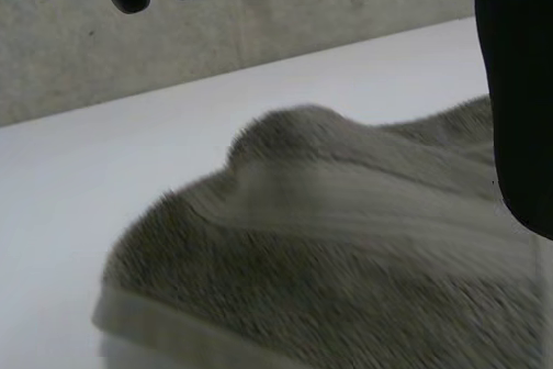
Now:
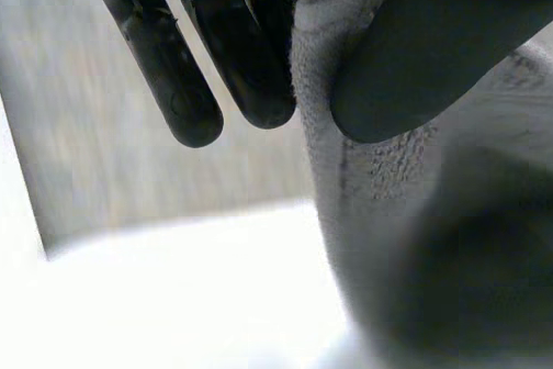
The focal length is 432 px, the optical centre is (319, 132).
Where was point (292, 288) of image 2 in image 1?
[70, 170]
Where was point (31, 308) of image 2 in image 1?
out of view
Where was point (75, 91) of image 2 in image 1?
out of view
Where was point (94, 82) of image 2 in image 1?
out of view
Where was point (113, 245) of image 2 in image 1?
out of view
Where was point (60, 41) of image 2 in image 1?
out of view
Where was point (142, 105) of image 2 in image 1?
out of view
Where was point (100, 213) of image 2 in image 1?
out of view
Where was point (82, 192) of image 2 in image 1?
out of view
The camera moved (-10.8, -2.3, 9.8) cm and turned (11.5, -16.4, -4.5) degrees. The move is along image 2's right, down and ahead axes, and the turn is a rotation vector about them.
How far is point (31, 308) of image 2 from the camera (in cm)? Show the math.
Match in image 1: out of view, so can't triangulate
Depth by eye ~ 42.0 cm
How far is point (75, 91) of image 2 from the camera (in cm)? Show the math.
Match in image 1: out of view, so can't triangulate
Depth by eye ~ 53.1 cm
